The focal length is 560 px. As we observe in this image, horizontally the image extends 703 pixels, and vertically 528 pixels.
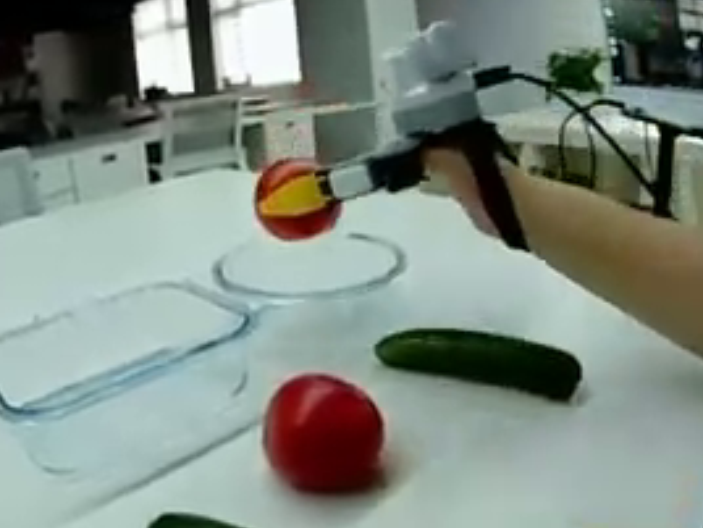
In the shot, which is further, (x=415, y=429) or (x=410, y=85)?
(x=410, y=85)

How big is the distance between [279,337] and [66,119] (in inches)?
160.81

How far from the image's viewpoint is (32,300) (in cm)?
58.7

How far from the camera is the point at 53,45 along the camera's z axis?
369.7cm

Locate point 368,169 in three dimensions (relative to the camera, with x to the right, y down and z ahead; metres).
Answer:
(0.013, -0.068, 0.396)

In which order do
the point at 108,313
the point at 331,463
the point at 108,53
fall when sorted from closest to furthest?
the point at 331,463 → the point at 108,313 → the point at 108,53

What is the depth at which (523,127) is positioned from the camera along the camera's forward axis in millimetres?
2125

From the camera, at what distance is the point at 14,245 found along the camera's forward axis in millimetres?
830

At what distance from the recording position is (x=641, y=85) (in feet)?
2.679

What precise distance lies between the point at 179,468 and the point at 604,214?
13.43 inches

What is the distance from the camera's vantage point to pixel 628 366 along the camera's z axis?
40.4cm

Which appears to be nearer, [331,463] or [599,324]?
[331,463]

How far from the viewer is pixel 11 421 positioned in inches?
10.37

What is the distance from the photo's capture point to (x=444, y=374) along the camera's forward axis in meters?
0.411

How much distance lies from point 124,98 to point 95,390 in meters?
4.470

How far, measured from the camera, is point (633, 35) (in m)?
0.804

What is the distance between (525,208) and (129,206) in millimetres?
876

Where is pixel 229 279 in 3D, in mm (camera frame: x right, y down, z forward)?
(-105, 14, 469)

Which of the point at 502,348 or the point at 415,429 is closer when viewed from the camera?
the point at 415,429

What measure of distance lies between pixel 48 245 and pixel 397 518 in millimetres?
771

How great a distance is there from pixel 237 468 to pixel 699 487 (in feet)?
0.945

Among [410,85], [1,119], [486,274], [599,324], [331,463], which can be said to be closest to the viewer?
[331,463]

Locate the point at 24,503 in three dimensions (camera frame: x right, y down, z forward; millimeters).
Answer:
(-196, 149, 273)
